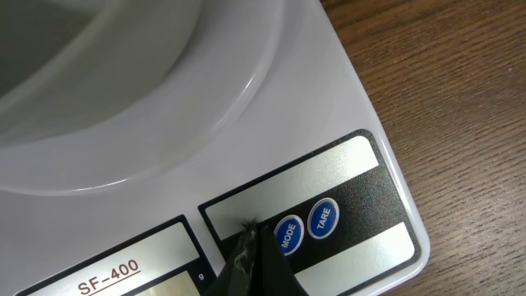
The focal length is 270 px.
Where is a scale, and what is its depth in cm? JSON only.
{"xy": [291, 168], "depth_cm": 9.7}
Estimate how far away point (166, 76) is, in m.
0.081
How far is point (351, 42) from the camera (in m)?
0.121
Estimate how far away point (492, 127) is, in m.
0.120
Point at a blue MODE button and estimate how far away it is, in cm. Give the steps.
Pixel: (289, 230)
Opposite edges: (283, 218), (298, 247)
Apparent span = √((298 − 283)² + (247 − 218)²) = 33 px
Actual span ≈ 1.3 cm
Distance = focal length × actual span ÷ apparent span = 270 × 1.3 ÷ 33 = 10.6 cm
